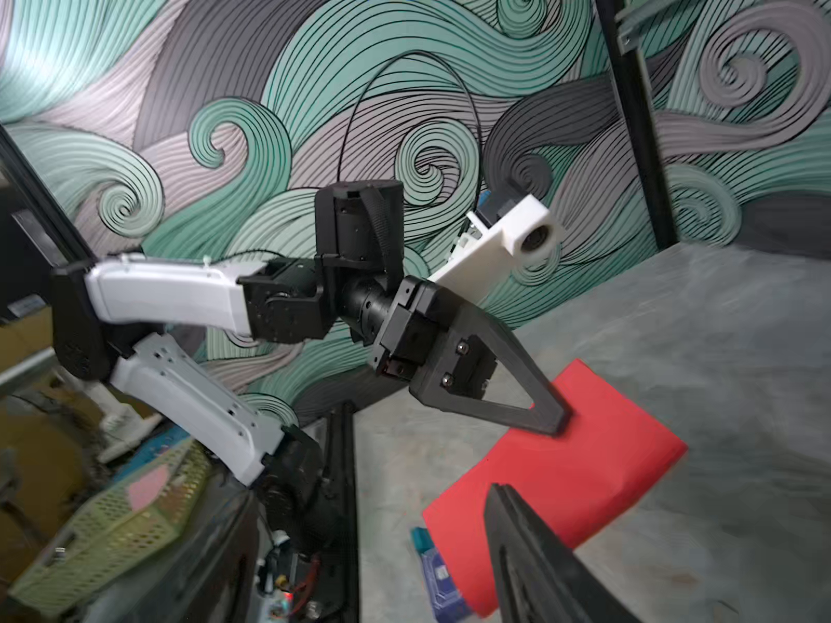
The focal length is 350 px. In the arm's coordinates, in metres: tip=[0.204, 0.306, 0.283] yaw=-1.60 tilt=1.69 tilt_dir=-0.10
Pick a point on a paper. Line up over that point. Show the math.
Paper: pixel (602, 474)
Going straight down, the gripper lands: below the picture
Offset right in the picture ≈ 0.071 m
Offset up in the picture ≈ 0.048 m
Picture right, in the arm's axes = (cos(yaw), sin(yaw)) = (cos(-1.60), sin(-1.60)) = (-0.029, -1.000)
Picture up, in the arm's axes = (-sin(yaw), cos(yaw)) = (1.000, -0.029)
Move = offset right * picture right + offset up * picture up = 0.071 * (-0.029, -1.000) + 0.048 * (1.000, -0.029) = (0.046, -0.072) m
Goal = tip + move = (0.204, 0.306) + (0.046, -0.072) = (0.250, 0.234) m
Length of the move = sqrt(0.046^2 + (-0.072)^2) = 0.085 m
Lined up to begin with (within 0.02 m)? 0.085 >= 0.02, so no
